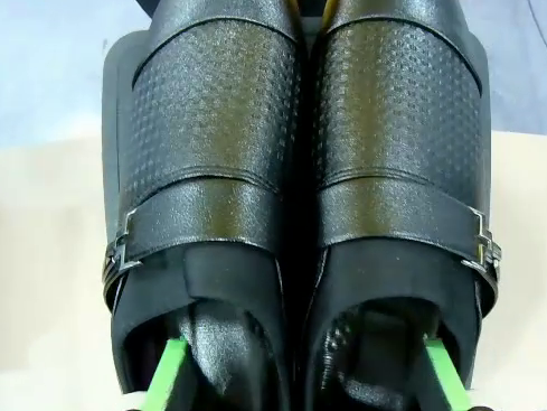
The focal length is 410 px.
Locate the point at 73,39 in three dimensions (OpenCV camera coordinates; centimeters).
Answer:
(-75.3, -62.7, 130.9)

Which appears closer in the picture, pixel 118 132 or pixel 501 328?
pixel 118 132

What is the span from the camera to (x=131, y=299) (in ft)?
0.371

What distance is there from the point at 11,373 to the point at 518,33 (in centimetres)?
152.5

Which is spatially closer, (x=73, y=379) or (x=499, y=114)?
(x=73, y=379)

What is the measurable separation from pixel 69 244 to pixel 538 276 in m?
0.390

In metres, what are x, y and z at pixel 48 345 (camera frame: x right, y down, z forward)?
(-0.198, 0.118, 0.301)

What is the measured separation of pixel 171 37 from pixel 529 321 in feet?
1.045

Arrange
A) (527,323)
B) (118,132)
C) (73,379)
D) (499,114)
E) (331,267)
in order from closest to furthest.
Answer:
(331,267) → (118,132) → (527,323) → (73,379) → (499,114)

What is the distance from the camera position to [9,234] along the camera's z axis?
31.9 centimetres

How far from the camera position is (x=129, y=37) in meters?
0.202

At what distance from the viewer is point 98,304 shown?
303 millimetres

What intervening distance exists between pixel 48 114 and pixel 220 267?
144.4 centimetres

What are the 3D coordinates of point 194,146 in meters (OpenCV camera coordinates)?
(-0.024, -0.018, 0.119)

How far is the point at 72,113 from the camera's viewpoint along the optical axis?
1260 mm

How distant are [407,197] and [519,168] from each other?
0.248 meters

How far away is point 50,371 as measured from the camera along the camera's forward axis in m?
0.297

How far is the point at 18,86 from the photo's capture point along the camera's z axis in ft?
4.305

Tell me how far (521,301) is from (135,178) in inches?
11.70

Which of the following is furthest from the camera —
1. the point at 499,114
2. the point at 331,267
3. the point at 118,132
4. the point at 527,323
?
the point at 499,114

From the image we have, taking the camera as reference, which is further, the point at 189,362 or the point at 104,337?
the point at 104,337

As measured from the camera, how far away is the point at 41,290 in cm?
30.9

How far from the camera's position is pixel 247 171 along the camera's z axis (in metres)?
0.117
